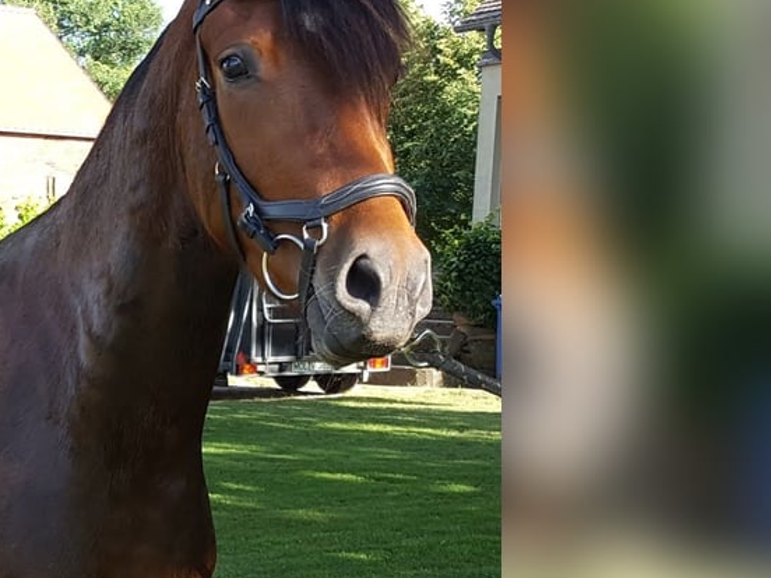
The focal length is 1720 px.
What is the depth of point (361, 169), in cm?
215.3
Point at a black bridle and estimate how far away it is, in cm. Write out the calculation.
Location: (250, 196)
Edge pixels: (203, 0), (303, 319)
Size in pixels = √((303 - 203)² + (319 - 0)²) = 334 px
Actual size ≈ 43.0 cm
Distance = focal length × actual size / size in pixels = 1720 × 43.0 / 334 = 221.4 cm
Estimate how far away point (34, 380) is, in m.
2.501
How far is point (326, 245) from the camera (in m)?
2.140
